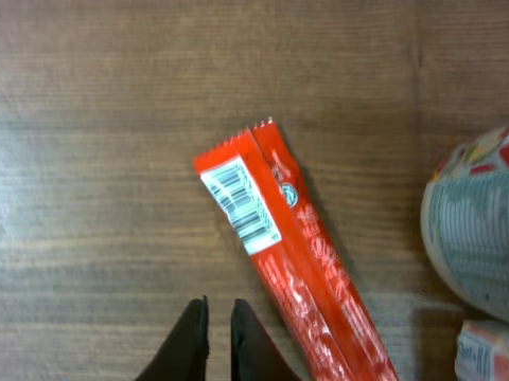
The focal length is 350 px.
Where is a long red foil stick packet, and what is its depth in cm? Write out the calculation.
Pixel: (249, 169)
Endpoints: (266, 285), (334, 247)
Size in the image = √((334 - 266)² + (285 - 247)²) = 78 px
Physical size ≈ 2.7 cm
Depth = focal length · physical size / size in the image = 350 · 2.7 / 78 = 12.1 cm
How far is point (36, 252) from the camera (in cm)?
12.8
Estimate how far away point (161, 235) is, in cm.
12.8
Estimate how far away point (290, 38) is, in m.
0.14
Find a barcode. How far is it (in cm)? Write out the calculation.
Pixel: (228, 180)
Endpoints: (220, 166), (265, 246)
Size in the image = √((265 - 220)² + (246 - 166)²) = 92 px
Physical size ≈ 3.2 cm
Depth = focal length · physical size / size in the image = 350 · 3.2 / 92 = 12.2 cm
